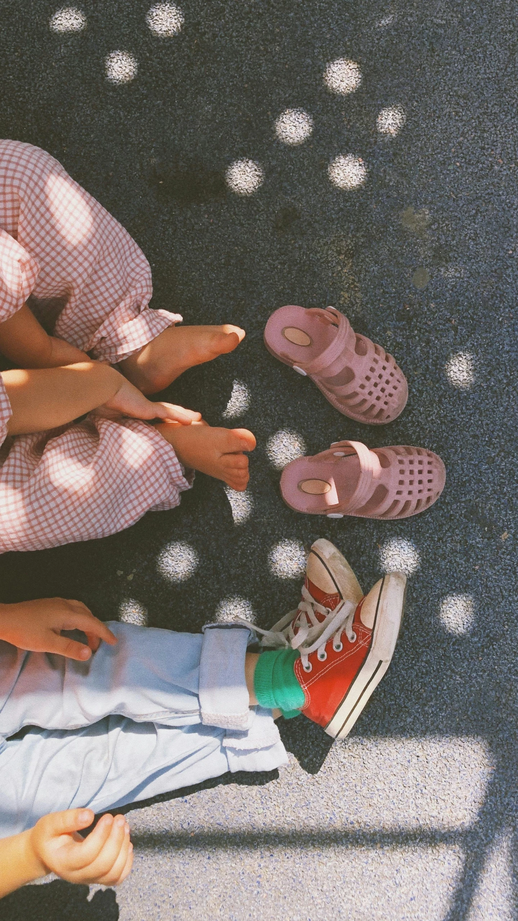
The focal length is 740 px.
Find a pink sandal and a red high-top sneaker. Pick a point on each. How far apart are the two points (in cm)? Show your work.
Pink sandal: at (363, 482), depth ≈ 83.1 cm
Red high-top sneaker: at (351, 658), depth ≈ 82.3 cm
Offset across the image ≈ 19.6 cm
Depth offset = 83.1 − 82.3 = 0.8 cm
Distance = √(offset across the image² + depth offset²) = √(19.6² + 0.8²) = 19.6 cm
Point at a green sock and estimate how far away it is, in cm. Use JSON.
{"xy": [278, 682], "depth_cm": 81.1}
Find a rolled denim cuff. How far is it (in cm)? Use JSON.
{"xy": [224, 678], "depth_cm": 79.8}
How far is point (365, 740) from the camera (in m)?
0.867
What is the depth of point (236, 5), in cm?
92.0
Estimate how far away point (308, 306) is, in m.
0.901
